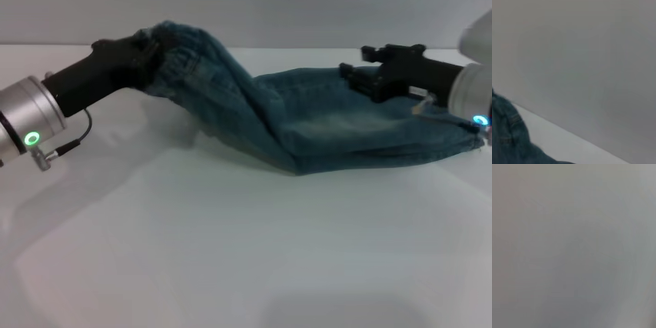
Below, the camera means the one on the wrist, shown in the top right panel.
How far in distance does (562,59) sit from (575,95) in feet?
0.255

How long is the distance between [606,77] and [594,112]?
3.21 inches

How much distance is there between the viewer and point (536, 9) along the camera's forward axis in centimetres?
41.3

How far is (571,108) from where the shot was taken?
17.16 inches

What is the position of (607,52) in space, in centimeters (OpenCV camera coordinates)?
(5.5, -4.9, 34.8)

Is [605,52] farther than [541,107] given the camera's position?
No

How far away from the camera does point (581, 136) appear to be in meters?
0.434

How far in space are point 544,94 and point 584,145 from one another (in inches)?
5.73

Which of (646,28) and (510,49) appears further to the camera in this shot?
(510,49)

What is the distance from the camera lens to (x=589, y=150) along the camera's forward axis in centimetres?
40.1

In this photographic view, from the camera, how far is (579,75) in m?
0.397

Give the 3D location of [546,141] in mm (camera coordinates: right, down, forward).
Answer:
(-57, 122, 423)

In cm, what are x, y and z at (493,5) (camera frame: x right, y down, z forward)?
(-19.0, -18.2, 49.2)

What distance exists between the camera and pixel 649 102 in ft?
1.081

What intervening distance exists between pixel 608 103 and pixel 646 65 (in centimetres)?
9.9

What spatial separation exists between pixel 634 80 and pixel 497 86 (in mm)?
416

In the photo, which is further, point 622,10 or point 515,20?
point 515,20

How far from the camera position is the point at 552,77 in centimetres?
44.5

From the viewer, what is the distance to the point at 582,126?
428 mm

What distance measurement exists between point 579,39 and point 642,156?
0.757 feet

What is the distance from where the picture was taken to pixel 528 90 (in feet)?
1.680
